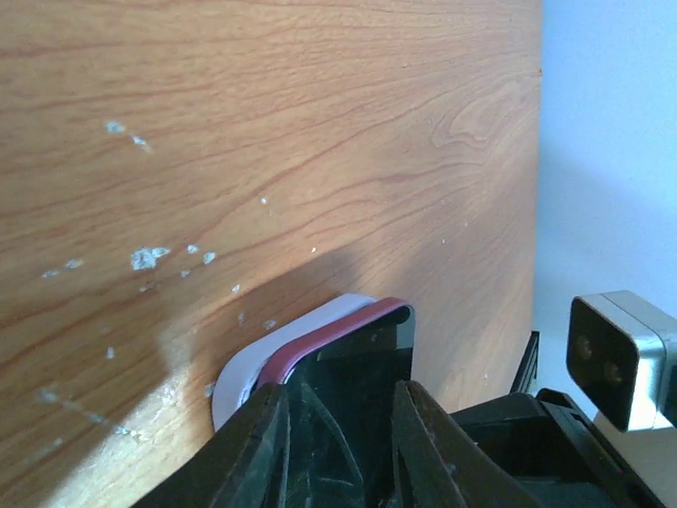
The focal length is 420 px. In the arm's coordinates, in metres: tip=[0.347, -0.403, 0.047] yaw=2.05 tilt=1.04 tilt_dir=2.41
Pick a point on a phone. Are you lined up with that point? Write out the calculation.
Phone: pixel (236, 381)
Where the gripper would land if it went straight down: (285, 389)
Error right in the picture ≈ -0.005 m
Error up in the picture ≈ 0.001 m
Picture right, in the arm's axes = (cos(yaw), sin(yaw)) = (cos(2.05), sin(2.05)) = (-0.461, 0.887)
Picture up, in the arm's axes = (-sin(yaw), cos(yaw)) = (-0.887, -0.461)
Move = error right × picture right + error up × picture up = -0.005 × (-0.461, 0.887) + 0.001 × (-0.887, -0.461) = (0.001, -0.005) m
Target = tip + move = (0.347, -0.403) + (0.001, -0.005) = (0.348, -0.408) m
Distance to move = √(0.001² + (-0.005)²) = 0.005 m
Lined up (within 0.02 m)? 0.005 < 0.02, so yes
